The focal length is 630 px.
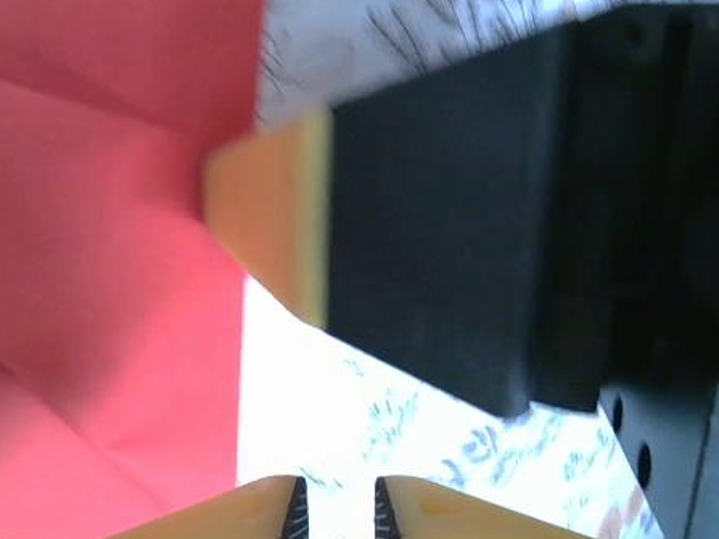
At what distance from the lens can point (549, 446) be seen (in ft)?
0.88

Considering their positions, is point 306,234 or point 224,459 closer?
point 306,234

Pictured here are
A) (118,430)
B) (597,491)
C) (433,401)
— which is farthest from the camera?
(597,491)

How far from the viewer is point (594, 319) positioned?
0.10 metres

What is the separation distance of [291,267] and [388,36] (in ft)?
0.27

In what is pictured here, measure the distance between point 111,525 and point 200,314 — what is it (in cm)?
4.5

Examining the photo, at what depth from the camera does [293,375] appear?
0.495ft

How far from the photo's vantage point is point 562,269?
9.5cm

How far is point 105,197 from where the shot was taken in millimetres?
109

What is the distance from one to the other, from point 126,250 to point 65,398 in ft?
0.09

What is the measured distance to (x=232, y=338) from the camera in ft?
0.44

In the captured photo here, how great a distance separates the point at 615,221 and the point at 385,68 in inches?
3.32

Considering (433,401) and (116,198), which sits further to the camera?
(433,401)

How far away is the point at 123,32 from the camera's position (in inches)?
4.23

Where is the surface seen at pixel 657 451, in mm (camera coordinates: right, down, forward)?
(41, 25, 87)

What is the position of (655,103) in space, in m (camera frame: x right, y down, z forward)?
(0.042, -0.024, 0.091)

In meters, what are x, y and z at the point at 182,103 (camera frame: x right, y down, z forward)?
(-0.034, -0.032, 0.118)

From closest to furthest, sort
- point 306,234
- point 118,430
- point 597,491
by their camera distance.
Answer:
point 306,234, point 118,430, point 597,491

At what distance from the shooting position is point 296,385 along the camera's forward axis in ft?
0.50

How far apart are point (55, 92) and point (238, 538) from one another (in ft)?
0.25

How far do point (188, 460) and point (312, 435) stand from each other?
0.04m

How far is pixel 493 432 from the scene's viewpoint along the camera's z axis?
0.23 meters
